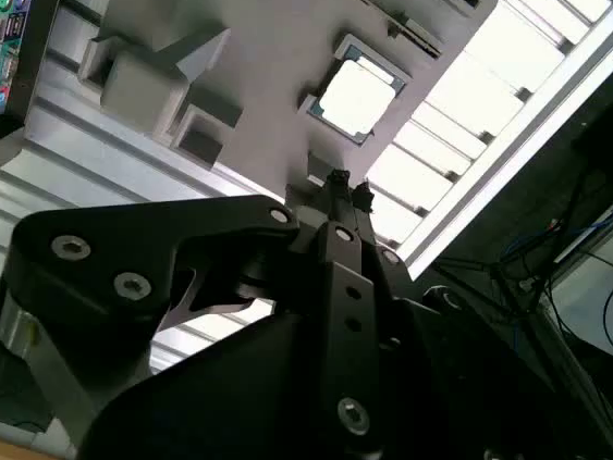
Camera distance of the cpu at <355, 94>, in mm? No need to be exact. Digits only.
=> 302
Camera distance of the surface at <332, 66>, in mm? No need to be exact. Digits only.
=> 307
Is the surface at <284, 322> farther from the camera than the surface at <568, 79>? (Y/N)
=> N
Determine whether the surface at <341, 418> is positioned farther from the camera than the surface at <438, 336>. (Y/N)
=> N
How far does the surface at <585, 174> lie from the point of view of this shot, in mm? No need to be exact. Digits only.
=> 1214
